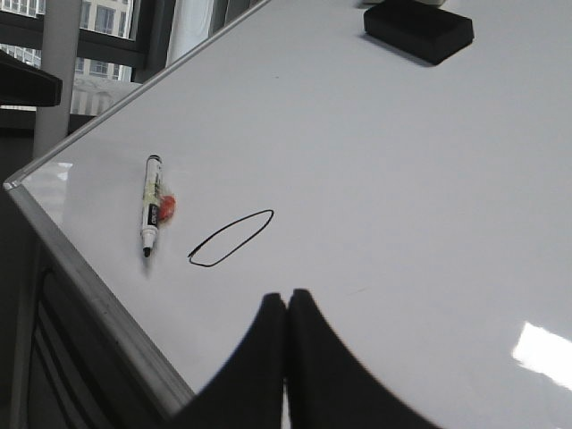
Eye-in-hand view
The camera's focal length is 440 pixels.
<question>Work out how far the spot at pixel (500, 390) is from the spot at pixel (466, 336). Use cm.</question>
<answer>3.5 cm</answer>
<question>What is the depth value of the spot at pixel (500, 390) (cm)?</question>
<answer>24.9 cm</answer>
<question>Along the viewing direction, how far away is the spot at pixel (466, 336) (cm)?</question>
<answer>27.4 cm</answer>
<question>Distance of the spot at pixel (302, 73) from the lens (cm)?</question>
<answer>52.4 cm</answer>
